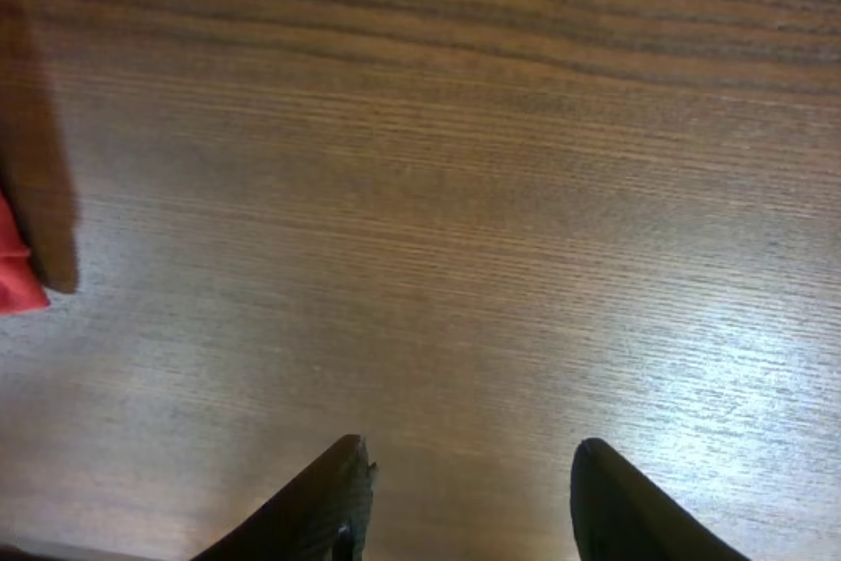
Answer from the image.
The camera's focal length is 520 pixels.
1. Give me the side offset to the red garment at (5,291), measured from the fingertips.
0.216 m left, roughly.
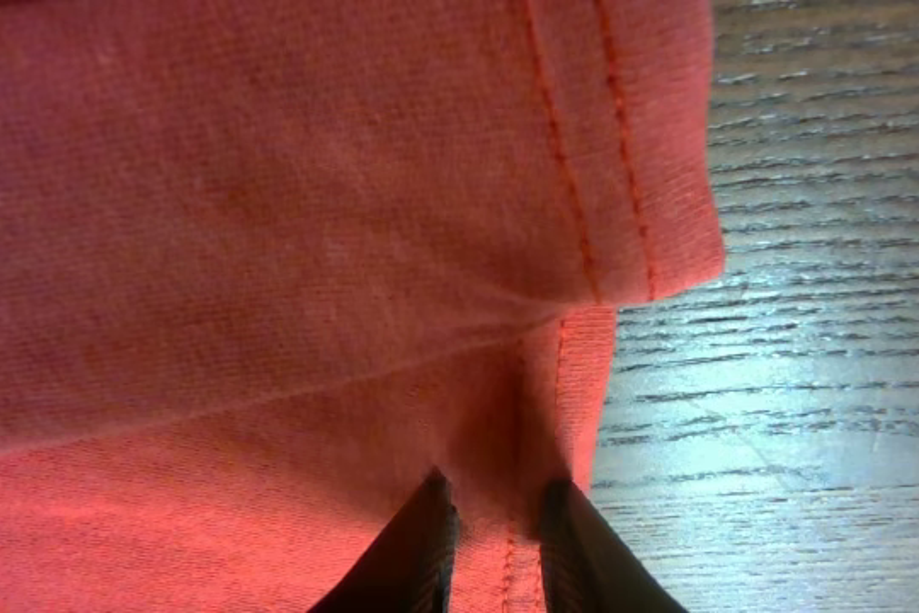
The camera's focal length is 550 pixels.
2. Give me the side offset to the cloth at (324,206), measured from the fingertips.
0.021 m left, roughly.
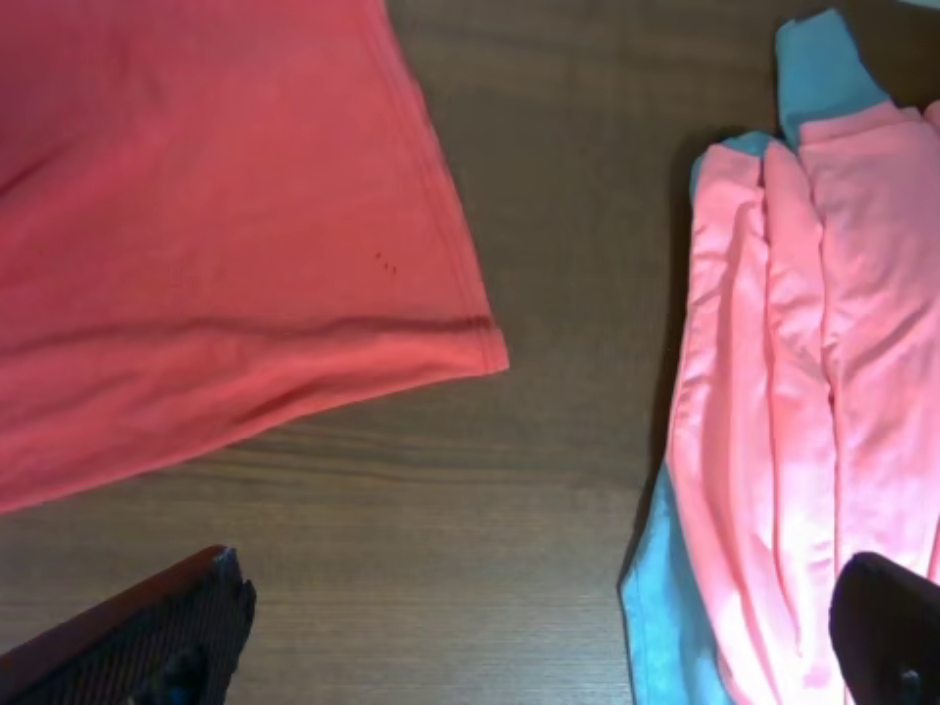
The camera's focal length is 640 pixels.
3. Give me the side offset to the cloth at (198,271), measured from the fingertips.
0.208 m left, roughly.
